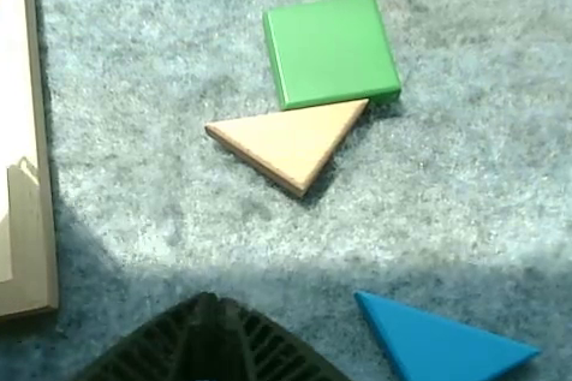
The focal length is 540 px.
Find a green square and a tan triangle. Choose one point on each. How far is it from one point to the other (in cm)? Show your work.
Green square: pixel (327, 45), depth ~ 16.3 cm
Tan triangle: pixel (287, 146), depth ~ 15.4 cm
Offset in the image plane ~ 3.4 cm
Depth offset = 16.3 - 15.4 = 0.9 cm
Total distance = sqrt(offset in the image plane**2 + depth offset**2) = sqrt(3.4**2 + 0.9**2) = 3.5 cm
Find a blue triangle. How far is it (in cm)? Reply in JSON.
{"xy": [445, 357], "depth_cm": 13.8}
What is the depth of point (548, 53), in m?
0.170
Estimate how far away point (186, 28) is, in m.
0.178
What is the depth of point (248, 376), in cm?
10.1
